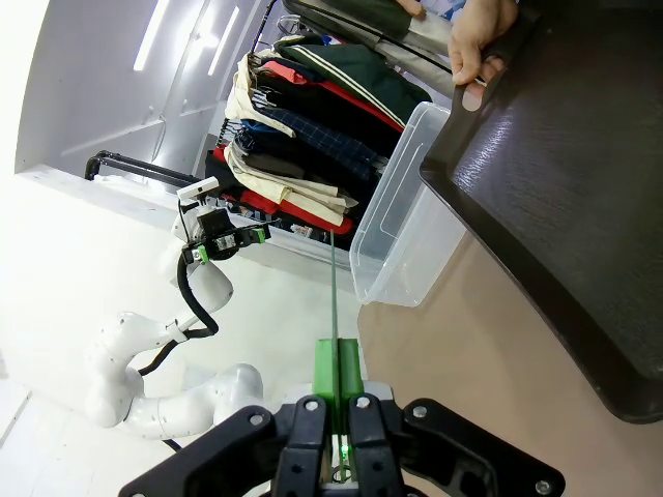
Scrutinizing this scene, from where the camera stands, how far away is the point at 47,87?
4.897 feet

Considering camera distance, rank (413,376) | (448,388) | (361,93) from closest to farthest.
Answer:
(448,388) → (413,376) → (361,93)

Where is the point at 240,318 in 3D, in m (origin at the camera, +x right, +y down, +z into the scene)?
(-0.484, 0.323, 1.918)

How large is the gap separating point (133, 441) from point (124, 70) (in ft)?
9.55

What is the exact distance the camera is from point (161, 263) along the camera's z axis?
2.359ft

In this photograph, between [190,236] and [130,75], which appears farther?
[130,75]

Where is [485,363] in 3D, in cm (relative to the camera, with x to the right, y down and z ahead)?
(18.2, 12.7, 40.7)

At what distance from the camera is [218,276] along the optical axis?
0.78 meters

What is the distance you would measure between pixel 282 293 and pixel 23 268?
1.67 metres

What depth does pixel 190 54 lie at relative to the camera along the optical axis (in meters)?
3.60

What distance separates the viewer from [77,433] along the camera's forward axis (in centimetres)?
219.1

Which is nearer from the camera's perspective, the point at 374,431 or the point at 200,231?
the point at 374,431

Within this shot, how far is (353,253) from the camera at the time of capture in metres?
0.72

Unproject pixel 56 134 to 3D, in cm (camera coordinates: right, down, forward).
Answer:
(-173.2, -77.4, 179.7)

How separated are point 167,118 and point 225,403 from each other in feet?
13.03

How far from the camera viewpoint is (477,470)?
81 mm

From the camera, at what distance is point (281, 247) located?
6.749ft

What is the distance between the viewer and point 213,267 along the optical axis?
783mm

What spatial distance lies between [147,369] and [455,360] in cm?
79.0

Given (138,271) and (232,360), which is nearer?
(138,271)

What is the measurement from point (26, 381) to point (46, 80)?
231.2 cm

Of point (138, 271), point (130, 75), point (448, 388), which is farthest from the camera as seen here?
point (130, 75)

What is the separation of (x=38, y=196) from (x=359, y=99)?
176.3 centimetres
